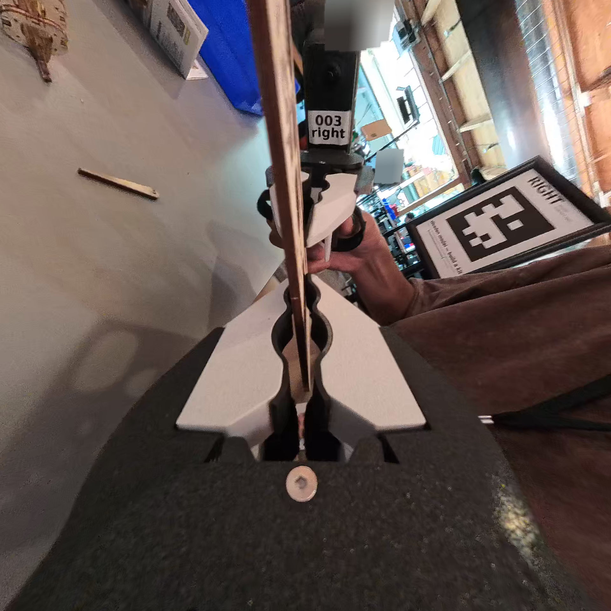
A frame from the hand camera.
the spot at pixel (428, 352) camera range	11.9 inches
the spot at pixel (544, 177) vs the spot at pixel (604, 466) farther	the spot at pixel (544, 177)
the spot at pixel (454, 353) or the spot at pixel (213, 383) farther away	the spot at pixel (454, 353)
